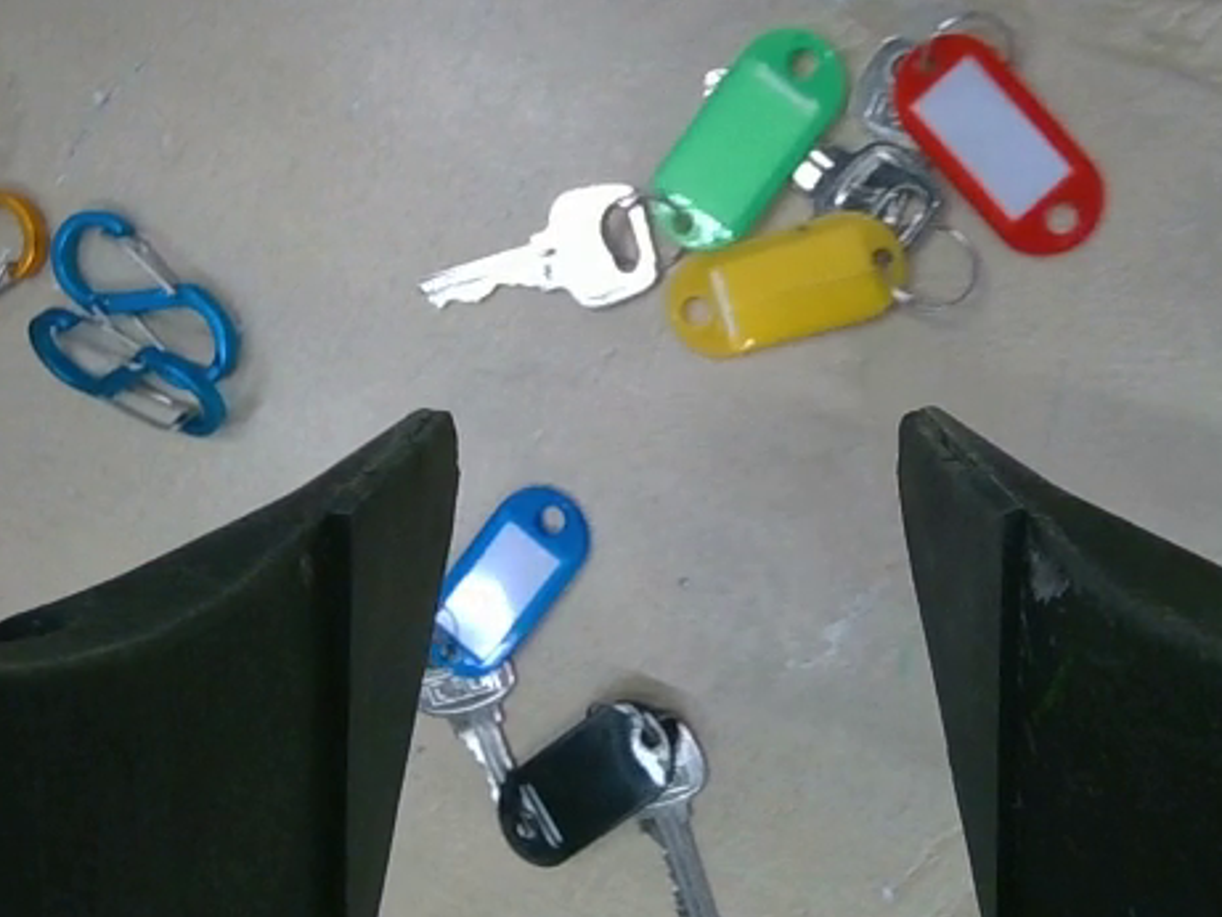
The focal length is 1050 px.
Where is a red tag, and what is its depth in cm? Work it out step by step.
Pixel: (1000, 141)
Edges: (912, 47), (1080, 242)
Size in the image = √((1080 - 912)² + (242 - 47)²) = 257 px
Physical size ≈ 4.9 cm
Distance from the camera = focal length × physical size / size in the image = 1050 × 4.9 / 257 = 20.0 cm
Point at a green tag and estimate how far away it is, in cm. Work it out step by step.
Pixel: (746, 136)
Edges: (671, 237), (823, 39)
Size in the image = √((823 - 671)² + (237 - 39)²) = 250 px
Physical size ≈ 4.9 cm
Distance from the camera = focal length × physical size / size in the image = 1050 × 4.9 / 250 = 20.6 cm
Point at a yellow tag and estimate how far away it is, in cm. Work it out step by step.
Pixel: (785, 284)
Edges: (668, 316), (906, 253)
Size in the image = √((906 - 668)² + (316 - 253)²) = 246 px
Physical size ≈ 5.0 cm
Distance from the camera = focal length × physical size / size in the image = 1050 × 5.0 / 246 = 21.3 cm
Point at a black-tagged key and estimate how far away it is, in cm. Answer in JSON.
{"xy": [595, 791], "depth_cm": 22.5}
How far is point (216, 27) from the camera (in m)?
0.23
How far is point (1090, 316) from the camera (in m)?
0.20
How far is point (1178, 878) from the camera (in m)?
0.07
